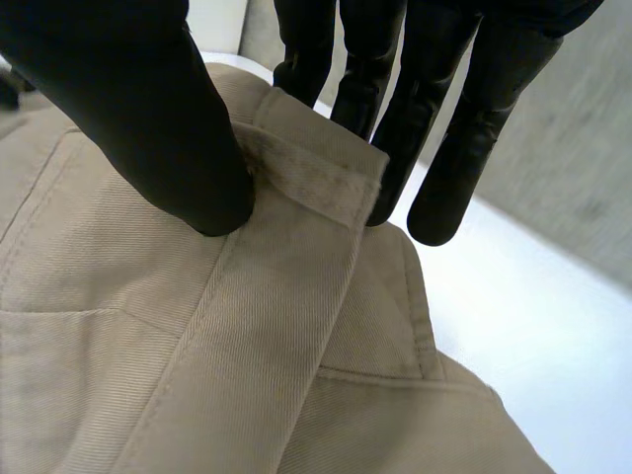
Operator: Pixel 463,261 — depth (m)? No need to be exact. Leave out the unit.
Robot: 0.44
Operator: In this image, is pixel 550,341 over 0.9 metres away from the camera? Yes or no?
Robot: No
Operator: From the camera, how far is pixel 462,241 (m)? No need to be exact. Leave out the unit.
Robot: 0.48
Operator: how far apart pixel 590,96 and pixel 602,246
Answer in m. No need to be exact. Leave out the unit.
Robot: 0.20
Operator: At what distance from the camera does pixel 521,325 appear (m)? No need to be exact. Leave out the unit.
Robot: 0.37
